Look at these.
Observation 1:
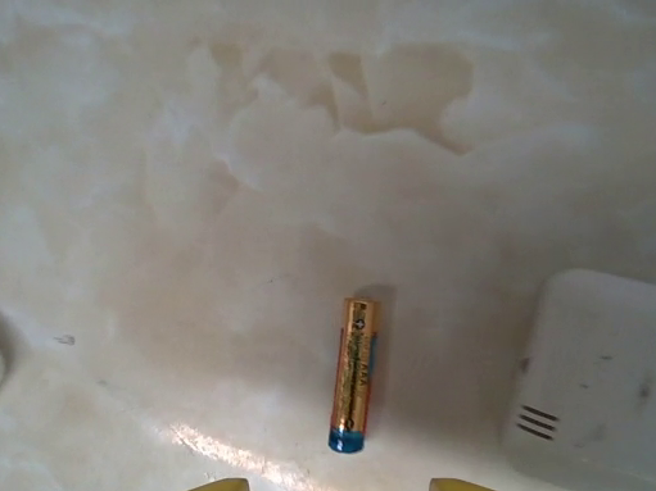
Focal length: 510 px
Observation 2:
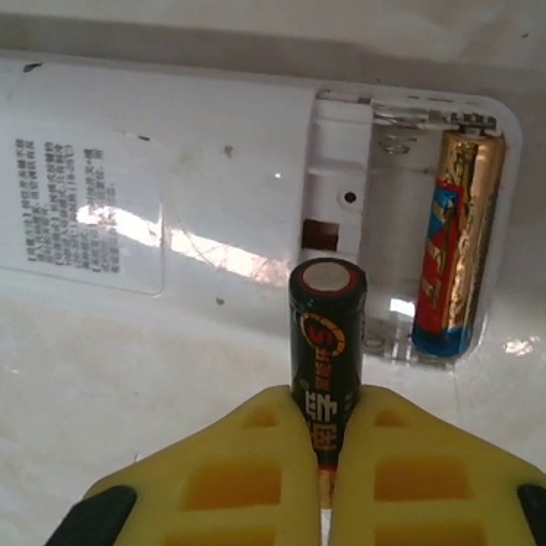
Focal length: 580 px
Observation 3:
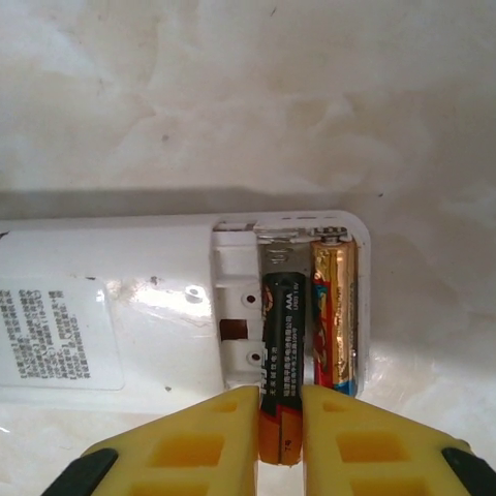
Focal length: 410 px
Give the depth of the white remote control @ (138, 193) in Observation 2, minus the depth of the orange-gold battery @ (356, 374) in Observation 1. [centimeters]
-3.1 centimetres.
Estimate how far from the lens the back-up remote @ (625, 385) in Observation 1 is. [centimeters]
11.4 centimetres.
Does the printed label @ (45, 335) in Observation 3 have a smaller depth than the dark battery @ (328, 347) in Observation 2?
No.
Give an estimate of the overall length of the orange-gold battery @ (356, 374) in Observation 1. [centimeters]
4.3 centimetres.
